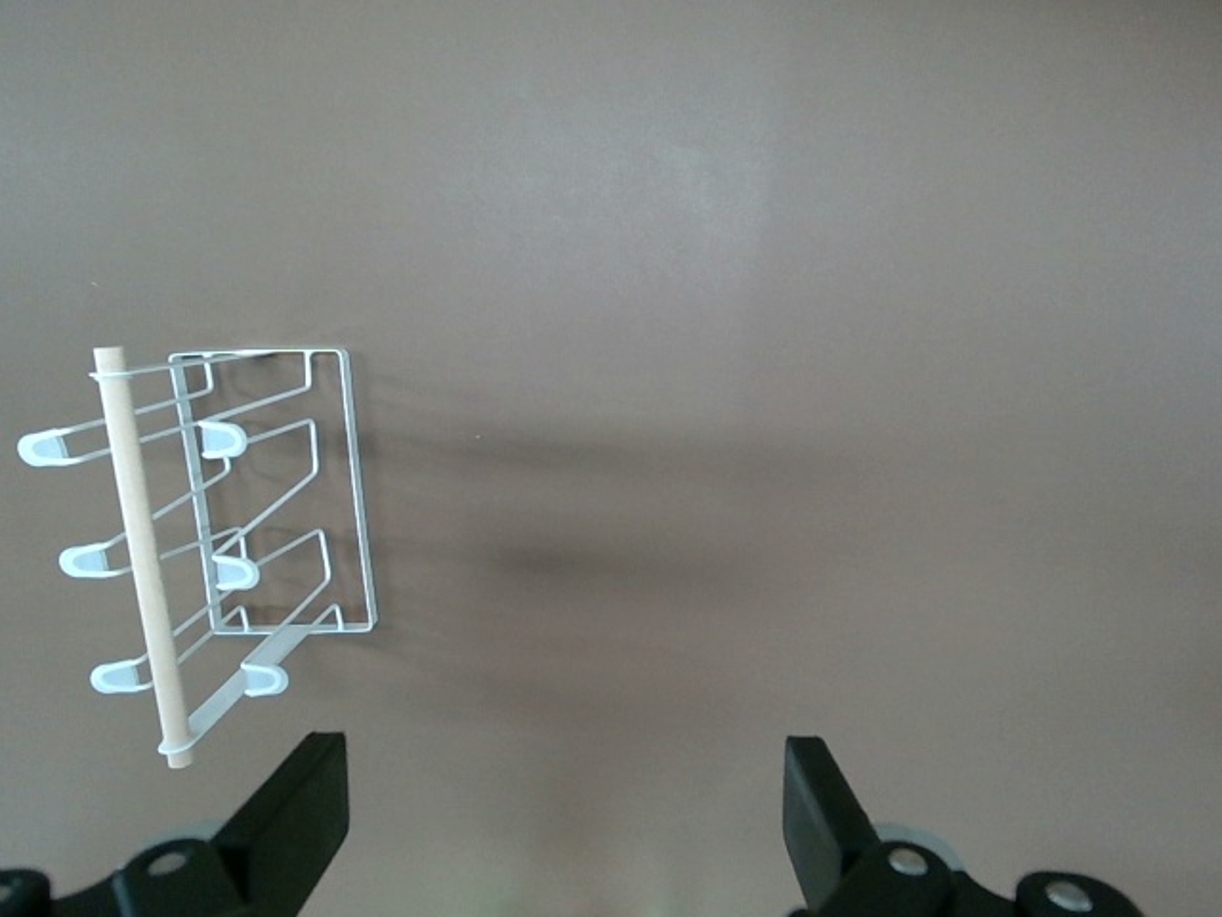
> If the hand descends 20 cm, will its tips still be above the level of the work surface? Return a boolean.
true
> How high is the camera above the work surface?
roughly 55.6 cm
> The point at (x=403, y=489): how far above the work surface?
roughly 0.0 cm
